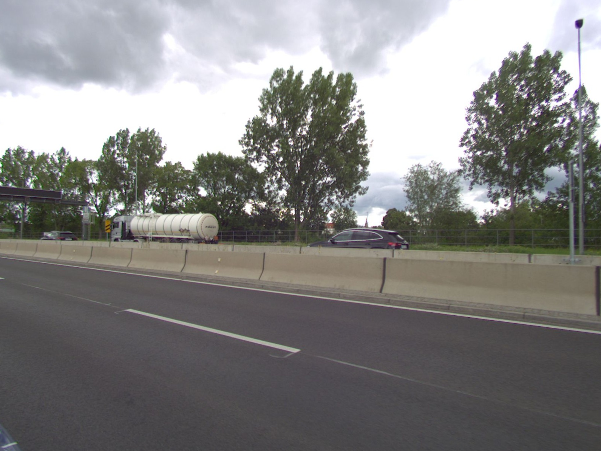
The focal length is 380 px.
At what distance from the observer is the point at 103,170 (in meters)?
55.7

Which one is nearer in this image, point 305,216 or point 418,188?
point 418,188

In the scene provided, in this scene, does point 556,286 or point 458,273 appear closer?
point 556,286

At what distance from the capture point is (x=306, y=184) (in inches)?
1542

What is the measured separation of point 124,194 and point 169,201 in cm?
1164

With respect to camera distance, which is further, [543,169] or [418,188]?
[418,188]

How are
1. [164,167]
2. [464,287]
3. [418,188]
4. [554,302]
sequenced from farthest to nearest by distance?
[164,167] > [418,188] > [464,287] > [554,302]

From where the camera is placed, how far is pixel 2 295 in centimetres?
837

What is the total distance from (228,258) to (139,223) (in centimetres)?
2654

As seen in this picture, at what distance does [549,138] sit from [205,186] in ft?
110

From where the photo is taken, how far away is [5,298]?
312 inches

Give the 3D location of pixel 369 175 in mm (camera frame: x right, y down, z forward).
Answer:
(7304, -5213, 40682)

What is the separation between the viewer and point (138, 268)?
43.9 feet

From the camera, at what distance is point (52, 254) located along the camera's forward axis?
19032 millimetres

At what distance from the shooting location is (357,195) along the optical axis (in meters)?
41.4

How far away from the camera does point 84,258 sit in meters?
16.7

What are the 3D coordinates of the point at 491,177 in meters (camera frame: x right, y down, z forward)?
(15.77, -3.88, 32.32)

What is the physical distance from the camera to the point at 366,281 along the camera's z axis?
8.33 meters

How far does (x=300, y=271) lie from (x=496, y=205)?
27.0 metres

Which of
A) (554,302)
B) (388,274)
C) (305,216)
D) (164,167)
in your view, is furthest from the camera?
(164,167)

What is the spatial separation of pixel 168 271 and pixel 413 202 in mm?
28339

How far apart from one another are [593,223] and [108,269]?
34529 mm

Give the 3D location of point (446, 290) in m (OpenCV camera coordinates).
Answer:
(2.76, 1.20, 7.35)
